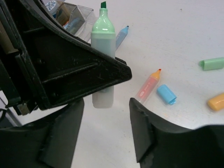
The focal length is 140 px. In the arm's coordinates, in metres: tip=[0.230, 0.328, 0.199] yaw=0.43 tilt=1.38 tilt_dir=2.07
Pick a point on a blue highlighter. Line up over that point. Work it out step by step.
Blue highlighter: pixel (120, 35)
Spot straight below the gripper: (106, 101)
Gap right in the image ≈ -0.024 m, after correcting for the viewing angle (in raw pixels, the point is right of the landing spot)
Gap up in the image ≈ 0.266 m
Image right, in the arm's axes = (cos(yaw), sin(yaw)) = (cos(0.43), sin(0.43)) = (0.909, 0.417)
Image up, in the arm's axes = (-sin(yaw), cos(yaw)) = (-0.417, 0.909)
Move = gap right · image right + gap up · image up = -0.024 · (0.909, 0.417) + 0.266 · (-0.417, 0.909) = (-0.133, 0.232) m
Goal = tip + move = (0.230, 0.328) + (-0.133, 0.232) = (0.097, 0.560) m
Length of the move = √((-0.133)² + 0.232²) = 0.267 m
Already lined up (within 0.02 m)? 0.267 ≥ 0.02, so no
